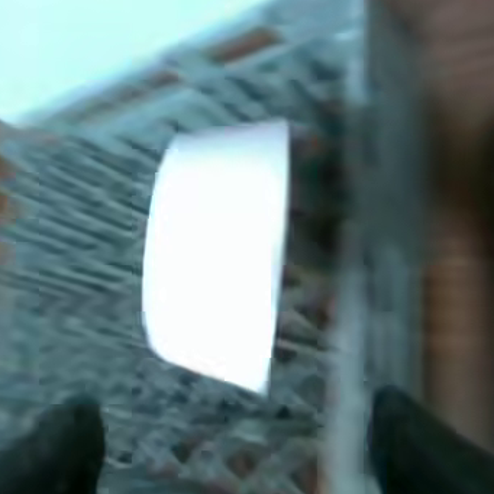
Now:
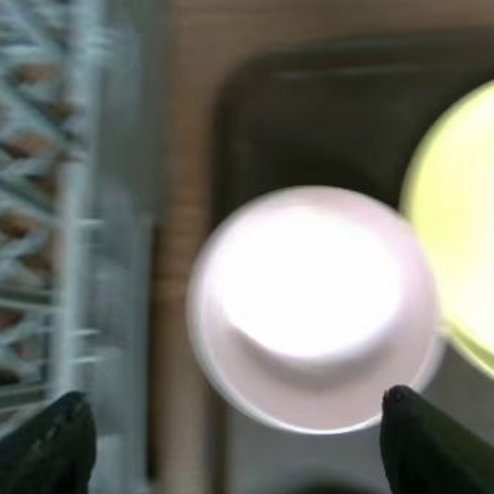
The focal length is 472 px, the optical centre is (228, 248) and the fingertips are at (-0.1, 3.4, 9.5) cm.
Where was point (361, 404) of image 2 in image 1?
out of view
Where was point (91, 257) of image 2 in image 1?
[366, 305]
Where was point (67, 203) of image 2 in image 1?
[342, 259]
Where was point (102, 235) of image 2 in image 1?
[374, 287]
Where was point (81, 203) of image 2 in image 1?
[354, 258]
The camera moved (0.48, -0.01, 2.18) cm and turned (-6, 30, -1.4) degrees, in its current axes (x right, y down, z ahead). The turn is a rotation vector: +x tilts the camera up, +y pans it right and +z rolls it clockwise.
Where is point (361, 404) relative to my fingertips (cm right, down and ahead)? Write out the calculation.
Same point in image 1: out of view, so can't triangulate
Estimated depth ≈ 23.7 cm
Right of the camera = (x − centre x) × depth ÷ focal length = (361 − 228) × 23.7 ÷ 472 = 6.7 cm
Down from the camera = (y − centre y) × depth ÷ focal length = (404 − 248) × 23.7 ÷ 472 = 7.8 cm
Offset = (right, down, depth) − fingertips = (6.7, 7.8, 23.7) − (-0.1, 3.4, 9.5) = (6.8, 4.4, 14.2) cm
Would closing now pinch that exact spot? no
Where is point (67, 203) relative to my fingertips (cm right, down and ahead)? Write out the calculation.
Same point in image 1: (342, 259)
Lens distortion: small, but there's too little parallax to triangulate reliably
Estimated depth ≈ 20.2 cm
Right of the camera = (x − centre x) × depth ÷ focal length = (67 − 228) × 20.2 ÷ 472 = -6.9 cm
Down from the camera = (y − centre y) × depth ÷ focal length = (203 − 248) × 20.2 ÷ 472 = -1.9 cm
Offset = (right, down, depth) − fingertips = (-6.9, -1.9, 20.2) − (-0.1, 3.4, 9.5) = (-6.8, -5.3, 10.7) cm
Would closing now pinch that exact spot? no
